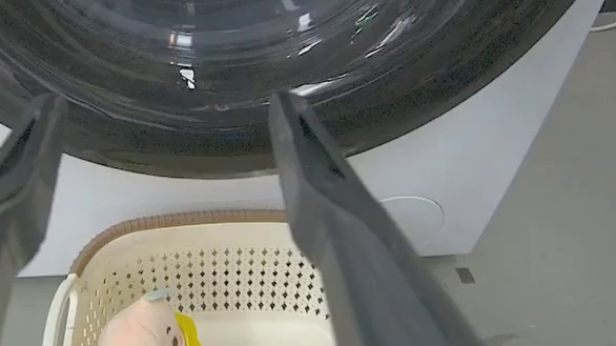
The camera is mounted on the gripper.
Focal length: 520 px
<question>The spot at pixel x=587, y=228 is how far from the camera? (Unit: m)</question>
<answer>0.765</answer>
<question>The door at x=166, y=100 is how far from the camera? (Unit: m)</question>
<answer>0.376</answer>
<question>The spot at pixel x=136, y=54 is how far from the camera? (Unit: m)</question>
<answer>0.369</answer>
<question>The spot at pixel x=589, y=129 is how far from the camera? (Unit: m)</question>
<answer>0.900</answer>
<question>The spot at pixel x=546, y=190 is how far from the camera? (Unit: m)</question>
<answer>0.804</answer>
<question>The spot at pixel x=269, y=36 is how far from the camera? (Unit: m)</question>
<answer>0.397</answer>
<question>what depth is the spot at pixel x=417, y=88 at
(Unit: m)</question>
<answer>0.397</answer>
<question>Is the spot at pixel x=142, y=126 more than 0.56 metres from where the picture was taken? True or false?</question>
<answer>false</answer>
